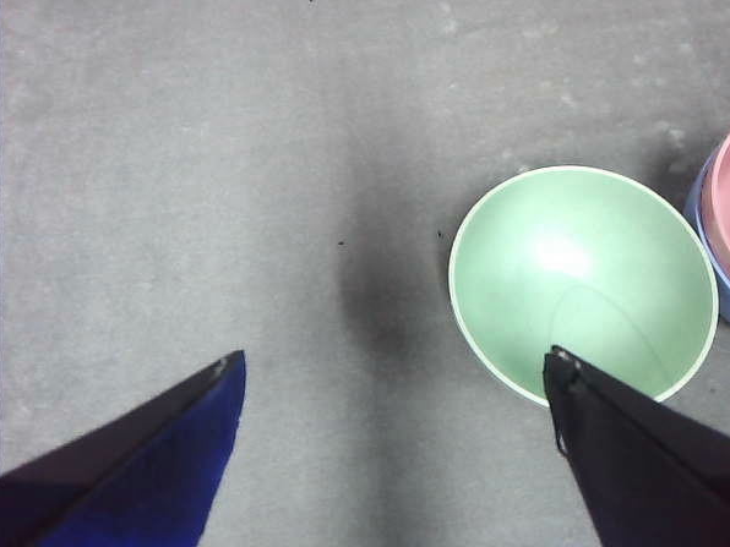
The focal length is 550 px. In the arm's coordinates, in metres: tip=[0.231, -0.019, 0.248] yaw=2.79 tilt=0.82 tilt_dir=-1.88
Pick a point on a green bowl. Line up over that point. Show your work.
Green bowl: pixel (571, 258)
Spot straight below the gripper: (414, 470)
Error right in the picture ≈ 0.112 m
Error up in the picture ≈ 0.136 m
Picture right, in the arm's axes = (cos(yaw), sin(yaw)) = (cos(2.79), sin(2.79)) = (-0.939, 0.344)
Picture up, in the arm's axes = (-sin(yaw), cos(yaw)) = (-0.344, -0.939)
Move = error right × picture right + error up × picture up = 0.112 × (-0.939, 0.344) + 0.136 × (-0.344, -0.939) = (-0.152, -0.089) m
Target = tip + move = (0.231, -0.019) + (-0.152, -0.089) = (0.079, -0.108) m
Length of the move = √((-0.152)² + (-0.089)²) = 0.176 m
Lined up before moving (within 0.02 m)? 0.176 ≥ 0.02, so no
